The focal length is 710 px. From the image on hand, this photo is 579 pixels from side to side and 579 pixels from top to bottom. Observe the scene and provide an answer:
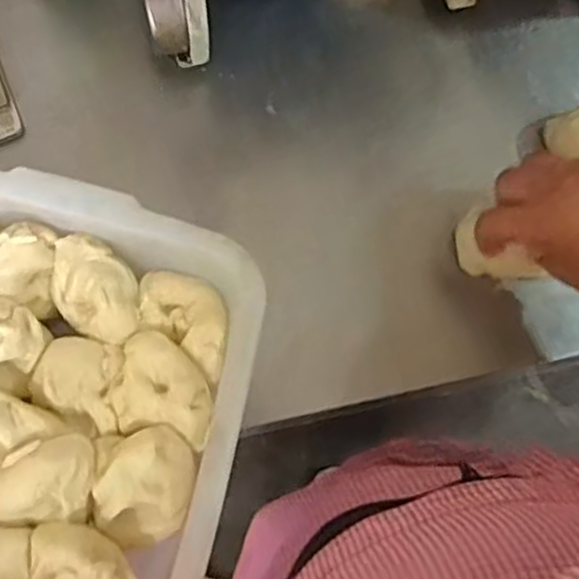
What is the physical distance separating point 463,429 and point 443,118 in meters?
0.744

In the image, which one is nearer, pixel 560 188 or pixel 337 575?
pixel 337 575

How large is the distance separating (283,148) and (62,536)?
0.322 m

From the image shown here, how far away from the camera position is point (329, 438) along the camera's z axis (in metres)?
1.234

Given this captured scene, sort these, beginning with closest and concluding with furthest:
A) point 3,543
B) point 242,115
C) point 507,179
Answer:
point 3,543
point 507,179
point 242,115

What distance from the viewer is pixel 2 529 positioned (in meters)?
0.426

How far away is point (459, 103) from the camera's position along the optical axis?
0.598 m

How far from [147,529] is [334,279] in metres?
0.246

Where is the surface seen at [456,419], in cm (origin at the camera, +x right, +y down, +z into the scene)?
(25.9, 19.9, 123.6)

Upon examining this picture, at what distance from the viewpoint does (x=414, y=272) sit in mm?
598

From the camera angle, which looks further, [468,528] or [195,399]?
[195,399]

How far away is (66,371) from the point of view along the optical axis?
1.487 feet

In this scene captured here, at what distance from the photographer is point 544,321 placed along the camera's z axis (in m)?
0.555

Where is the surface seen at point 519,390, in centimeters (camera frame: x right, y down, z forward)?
(39.4, 16.7, 136.7)

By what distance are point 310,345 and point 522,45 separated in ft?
1.003

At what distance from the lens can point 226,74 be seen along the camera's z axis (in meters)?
0.561

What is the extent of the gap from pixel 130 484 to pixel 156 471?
0.054ft

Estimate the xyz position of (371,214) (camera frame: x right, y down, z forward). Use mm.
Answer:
(65, -63, 591)

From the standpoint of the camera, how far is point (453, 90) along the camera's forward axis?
0.599 metres

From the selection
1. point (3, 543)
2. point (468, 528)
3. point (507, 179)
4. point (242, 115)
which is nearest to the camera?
point (468, 528)

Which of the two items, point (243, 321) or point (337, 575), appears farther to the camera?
point (243, 321)

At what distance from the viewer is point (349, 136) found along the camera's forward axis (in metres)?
0.584

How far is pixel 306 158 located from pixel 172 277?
0.169 meters
